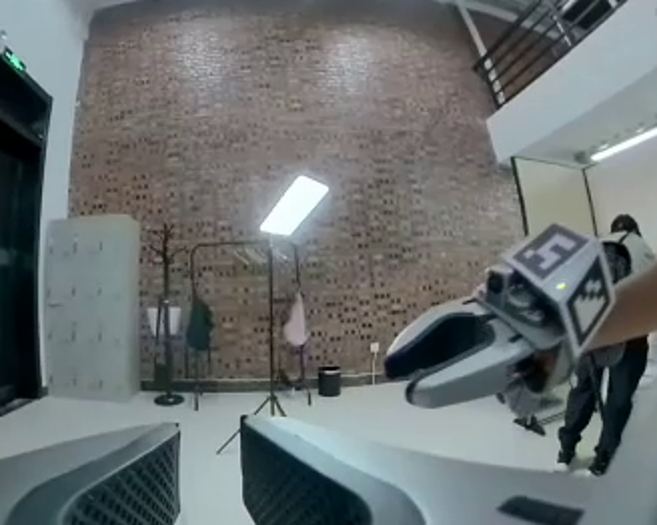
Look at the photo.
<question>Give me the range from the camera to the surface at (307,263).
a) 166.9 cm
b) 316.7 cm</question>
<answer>b)</answer>
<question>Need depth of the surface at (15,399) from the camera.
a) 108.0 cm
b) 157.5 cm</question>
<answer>b)</answer>
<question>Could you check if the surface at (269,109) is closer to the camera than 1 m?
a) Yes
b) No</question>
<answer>b)</answer>
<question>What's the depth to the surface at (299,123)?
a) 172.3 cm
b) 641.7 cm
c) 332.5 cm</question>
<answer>c)</answer>
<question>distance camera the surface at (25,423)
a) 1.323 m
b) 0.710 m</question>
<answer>a)</answer>
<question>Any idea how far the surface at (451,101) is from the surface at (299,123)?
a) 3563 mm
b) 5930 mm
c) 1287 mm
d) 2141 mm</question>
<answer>d)</answer>
